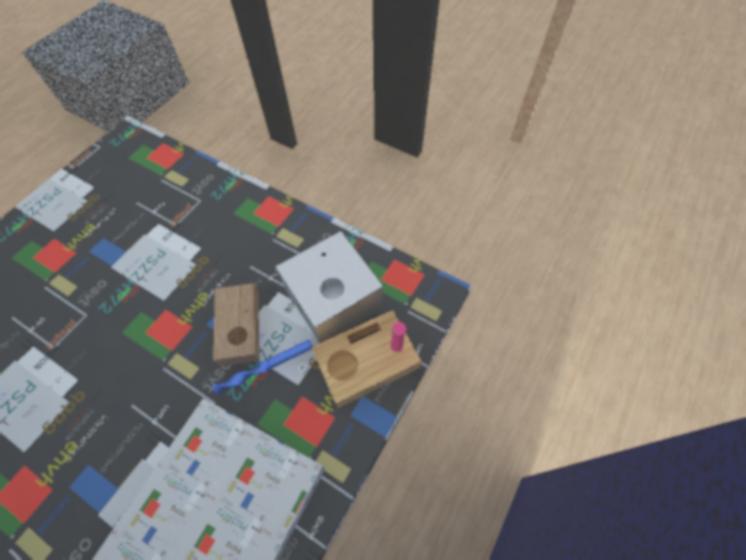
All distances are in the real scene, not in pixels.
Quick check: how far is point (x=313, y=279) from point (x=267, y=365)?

11.8 centimetres

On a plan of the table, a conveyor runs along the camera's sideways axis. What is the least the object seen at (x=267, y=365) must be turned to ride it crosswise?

64°

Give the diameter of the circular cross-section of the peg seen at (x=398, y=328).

1.5 centimetres

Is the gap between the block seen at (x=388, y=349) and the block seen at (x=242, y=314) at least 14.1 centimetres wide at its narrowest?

no

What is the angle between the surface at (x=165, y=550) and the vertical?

90°

